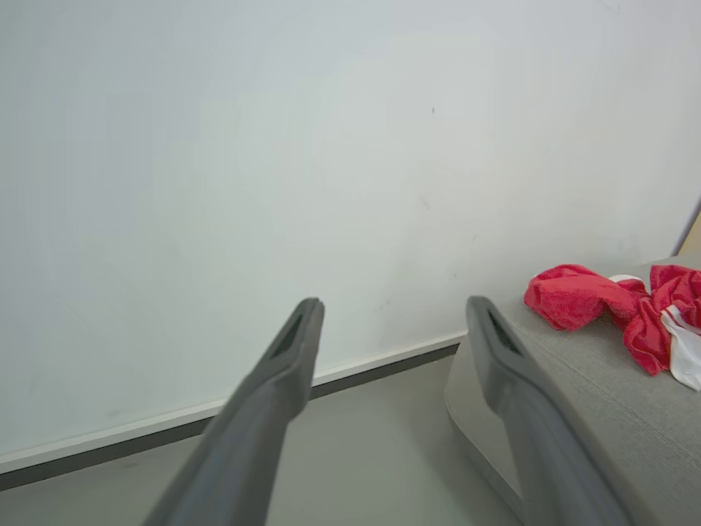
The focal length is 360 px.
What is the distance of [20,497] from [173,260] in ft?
1.479

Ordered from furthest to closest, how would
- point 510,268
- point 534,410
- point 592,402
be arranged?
point 510,268 > point 592,402 > point 534,410

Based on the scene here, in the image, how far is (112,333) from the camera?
54.2cm

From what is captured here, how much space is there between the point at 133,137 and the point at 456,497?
0.741 metres

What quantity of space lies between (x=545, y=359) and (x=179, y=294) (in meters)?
0.544

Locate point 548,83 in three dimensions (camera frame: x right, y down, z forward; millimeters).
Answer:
(402, -367, 694)

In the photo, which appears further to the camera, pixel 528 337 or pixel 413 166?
pixel 413 166

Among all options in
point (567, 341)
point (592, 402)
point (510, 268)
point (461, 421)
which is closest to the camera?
point (592, 402)

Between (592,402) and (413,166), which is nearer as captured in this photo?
(592,402)

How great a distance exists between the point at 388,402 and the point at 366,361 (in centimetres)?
10.7

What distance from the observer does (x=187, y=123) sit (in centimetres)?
47.5

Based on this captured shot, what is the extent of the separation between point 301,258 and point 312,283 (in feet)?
0.184

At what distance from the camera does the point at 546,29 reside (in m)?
0.637

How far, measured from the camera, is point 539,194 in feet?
2.711

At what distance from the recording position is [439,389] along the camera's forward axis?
0.838m

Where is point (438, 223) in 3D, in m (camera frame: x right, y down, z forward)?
(0.183, -0.082, 0.730)

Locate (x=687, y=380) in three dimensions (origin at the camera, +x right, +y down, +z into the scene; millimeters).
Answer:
(414, 144, 382)

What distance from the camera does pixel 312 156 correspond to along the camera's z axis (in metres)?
0.560

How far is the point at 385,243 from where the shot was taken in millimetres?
694

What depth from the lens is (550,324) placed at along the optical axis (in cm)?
49.5

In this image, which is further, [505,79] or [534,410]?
[505,79]

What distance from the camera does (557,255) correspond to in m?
0.977

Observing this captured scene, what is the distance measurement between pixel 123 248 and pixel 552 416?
0.557 m
